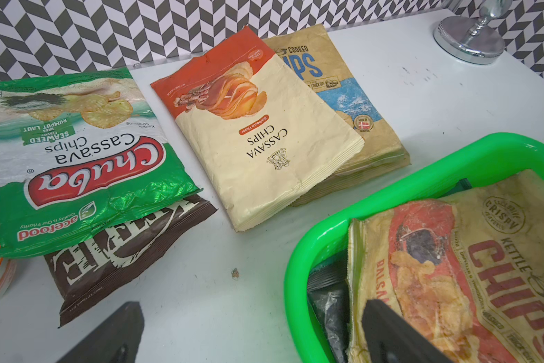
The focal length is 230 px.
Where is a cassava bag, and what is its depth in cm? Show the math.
Location: (256, 146)
Edge pixels: (198, 158), (312, 89)
Apparent span = √((312 - 198)² + (158 - 89)²) = 133 px
Actual span ≈ 19.1 cm
Depth = focal length · actual span / apparent span = 230 · 19.1 / 133 = 33.0 cm
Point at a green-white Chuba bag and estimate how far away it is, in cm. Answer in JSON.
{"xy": [84, 164], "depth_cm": 27.4}
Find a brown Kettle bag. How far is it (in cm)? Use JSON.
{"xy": [120, 257], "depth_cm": 24.3}
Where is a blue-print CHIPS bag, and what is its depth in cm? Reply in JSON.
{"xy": [353, 103], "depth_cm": 37.7}
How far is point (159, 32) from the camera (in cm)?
42.0
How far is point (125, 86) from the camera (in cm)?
38.9
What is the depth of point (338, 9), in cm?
52.2
